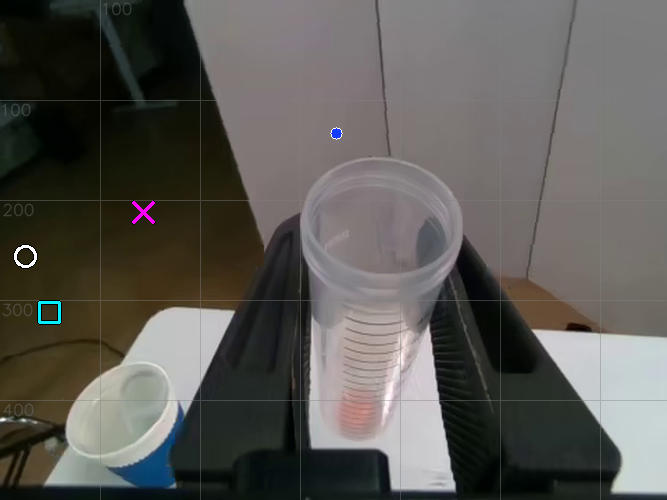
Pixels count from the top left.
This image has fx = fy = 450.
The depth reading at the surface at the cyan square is 1.7 m.
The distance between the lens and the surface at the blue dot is 1.1 m.
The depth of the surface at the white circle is 2.0 m.
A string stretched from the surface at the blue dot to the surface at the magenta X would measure 1.4 m.
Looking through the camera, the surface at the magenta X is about 2.1 m away.
